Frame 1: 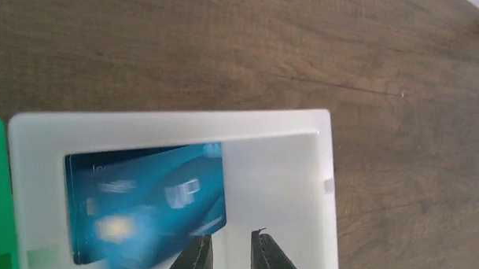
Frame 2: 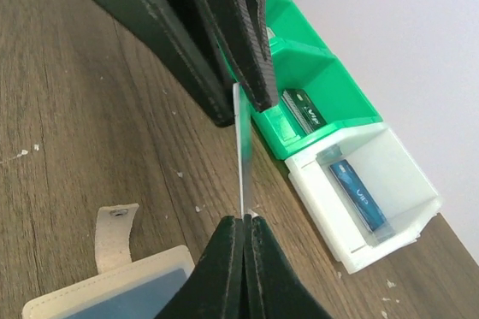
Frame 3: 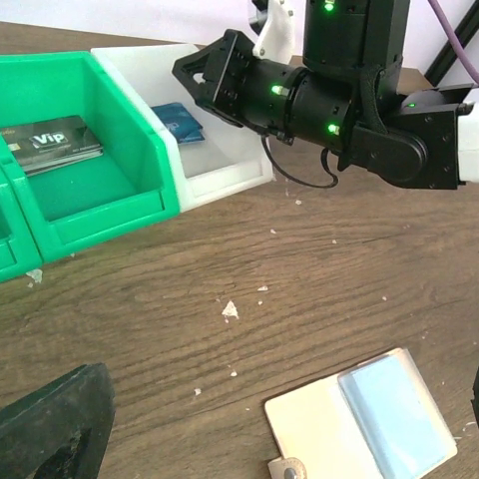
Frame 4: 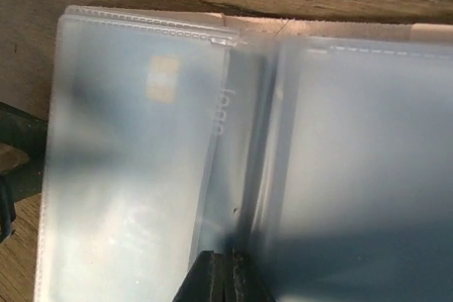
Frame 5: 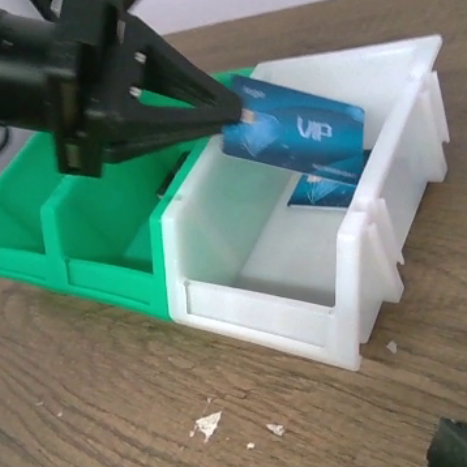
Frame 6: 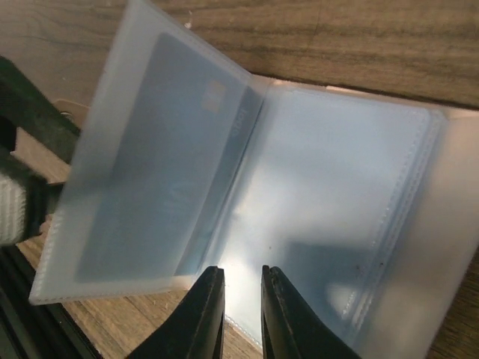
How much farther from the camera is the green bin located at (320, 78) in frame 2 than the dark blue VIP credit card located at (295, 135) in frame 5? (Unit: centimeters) 21.3 cm
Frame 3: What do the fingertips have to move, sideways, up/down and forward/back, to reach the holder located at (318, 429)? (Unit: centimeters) 2.1 cm right, then 20.2 cm down, then 15.4 cm forward
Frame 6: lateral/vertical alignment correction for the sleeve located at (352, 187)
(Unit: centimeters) 3.6 cm right, then 2.8 cm up
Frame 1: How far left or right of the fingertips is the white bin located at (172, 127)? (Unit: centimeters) 1.9 cm left
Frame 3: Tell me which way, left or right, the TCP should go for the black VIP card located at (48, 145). left
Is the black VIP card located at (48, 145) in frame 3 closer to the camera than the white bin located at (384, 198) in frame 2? yes
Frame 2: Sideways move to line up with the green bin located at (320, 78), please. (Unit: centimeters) 11.8 cm right
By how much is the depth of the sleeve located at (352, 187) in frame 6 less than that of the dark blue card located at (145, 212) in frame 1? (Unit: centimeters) 6.2 cm
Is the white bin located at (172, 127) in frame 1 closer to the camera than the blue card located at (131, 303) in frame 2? yes
